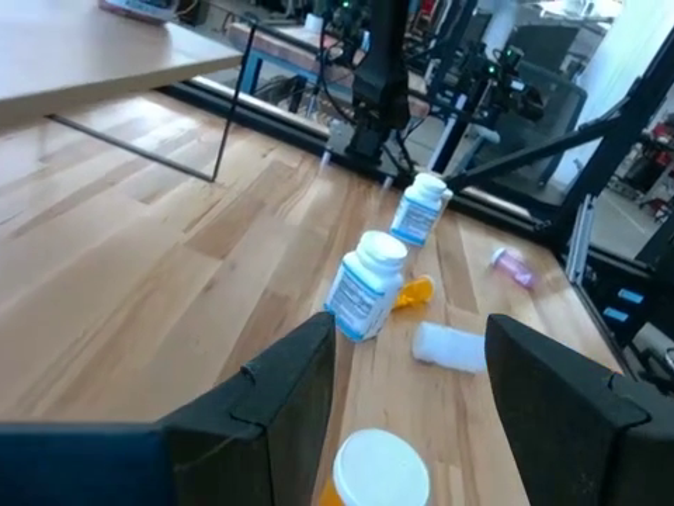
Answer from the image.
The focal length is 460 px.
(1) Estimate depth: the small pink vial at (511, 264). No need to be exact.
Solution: The camera is 615 mm from the small pink vial at (511, 264).
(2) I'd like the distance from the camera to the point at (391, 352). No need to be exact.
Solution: Somewhere near 386 mm.
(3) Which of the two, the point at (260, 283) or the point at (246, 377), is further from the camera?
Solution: The farther one is the point at (260, 283).
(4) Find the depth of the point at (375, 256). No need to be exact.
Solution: Approximately 354 mm.
